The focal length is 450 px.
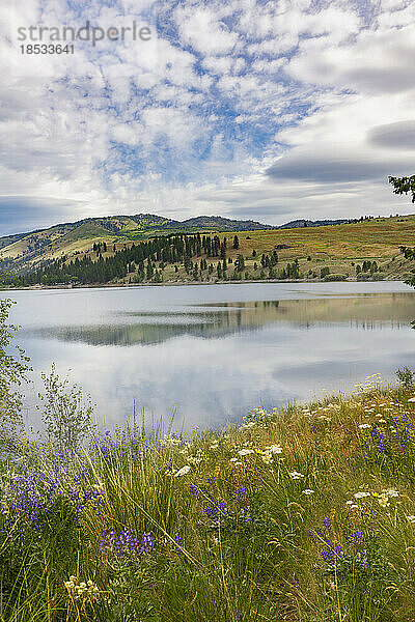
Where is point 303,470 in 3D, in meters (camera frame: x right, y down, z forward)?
(1.35, 2.24, 6.31)

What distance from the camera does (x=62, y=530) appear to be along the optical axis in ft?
13.7

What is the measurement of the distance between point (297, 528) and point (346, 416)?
20.4ft

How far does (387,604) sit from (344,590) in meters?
0.37

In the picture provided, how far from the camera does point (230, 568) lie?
354 centimetres

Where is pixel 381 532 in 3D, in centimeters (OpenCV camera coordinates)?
(164, 208, 423)

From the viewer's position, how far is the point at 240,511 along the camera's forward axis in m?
4.75

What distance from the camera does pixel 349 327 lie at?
37031 mm

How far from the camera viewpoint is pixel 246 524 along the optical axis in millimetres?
4344

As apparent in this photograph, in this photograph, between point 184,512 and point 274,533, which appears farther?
point 184,512

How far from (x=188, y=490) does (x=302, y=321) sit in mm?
36885

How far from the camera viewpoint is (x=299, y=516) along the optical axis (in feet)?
16.1

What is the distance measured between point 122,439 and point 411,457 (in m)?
7.70

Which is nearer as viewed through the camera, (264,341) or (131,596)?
(131,596)

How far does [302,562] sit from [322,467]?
2.68 metres

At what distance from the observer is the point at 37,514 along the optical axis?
4246 millimetres

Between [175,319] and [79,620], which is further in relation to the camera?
[175,319]

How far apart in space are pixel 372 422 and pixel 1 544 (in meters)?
6.98

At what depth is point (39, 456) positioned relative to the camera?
743cm

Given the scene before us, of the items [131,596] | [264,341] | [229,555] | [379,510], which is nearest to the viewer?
[131,596]

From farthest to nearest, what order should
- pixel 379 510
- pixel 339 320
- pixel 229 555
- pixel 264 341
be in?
1. pixel 339 320
2. pixel 264 341
3. pixel 379 510
4. pixel 229 555

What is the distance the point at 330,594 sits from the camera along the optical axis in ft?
11.0

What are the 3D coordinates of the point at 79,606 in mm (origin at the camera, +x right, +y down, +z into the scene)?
(-967, 2234, 3389)
